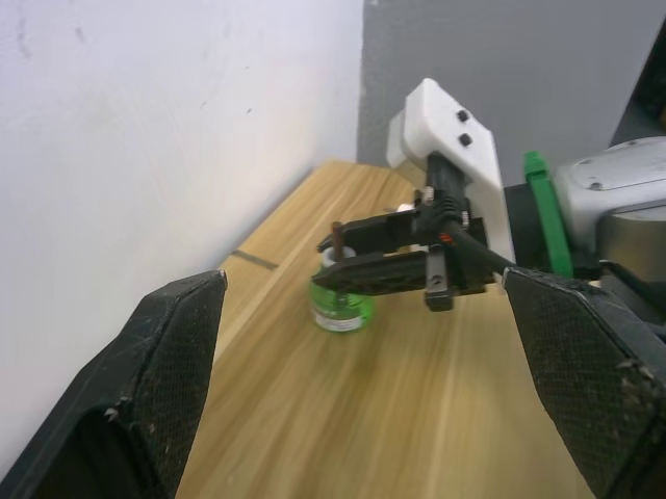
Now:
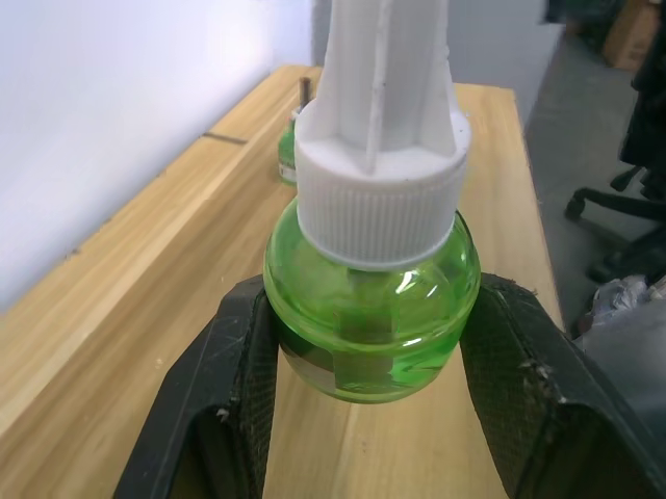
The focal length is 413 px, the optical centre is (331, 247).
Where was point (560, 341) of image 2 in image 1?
on the gripper
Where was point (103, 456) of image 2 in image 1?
out of view
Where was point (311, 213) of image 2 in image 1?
moved
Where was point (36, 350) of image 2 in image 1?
out of view
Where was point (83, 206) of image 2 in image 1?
[88, 358]
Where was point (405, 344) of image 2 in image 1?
moved
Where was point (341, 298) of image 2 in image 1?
moved
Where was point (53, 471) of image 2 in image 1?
out of view
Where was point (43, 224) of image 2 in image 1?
[37, 389]
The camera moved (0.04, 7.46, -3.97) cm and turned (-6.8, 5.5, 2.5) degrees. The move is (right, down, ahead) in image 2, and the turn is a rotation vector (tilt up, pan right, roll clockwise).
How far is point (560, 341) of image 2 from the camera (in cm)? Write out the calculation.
Match in image 1: it moves with the camera, so can't triangulate
Depth by eye ≈ 6.5 cm
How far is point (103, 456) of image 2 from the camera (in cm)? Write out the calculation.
Match in image 1: out of view, so can't triangulate
Depth by eye ≈ 16.3 cm
